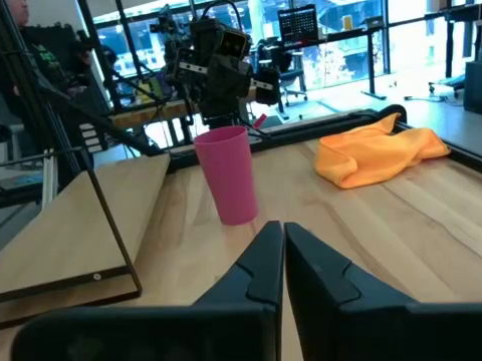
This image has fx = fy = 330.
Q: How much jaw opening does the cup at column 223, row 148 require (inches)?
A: 2.5
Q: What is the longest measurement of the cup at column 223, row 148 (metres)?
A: 0.147
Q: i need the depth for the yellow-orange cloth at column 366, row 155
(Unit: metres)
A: 0.557
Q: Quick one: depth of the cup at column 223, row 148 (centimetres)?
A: 42.7
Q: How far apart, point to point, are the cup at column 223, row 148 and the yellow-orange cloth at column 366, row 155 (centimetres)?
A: 26.4
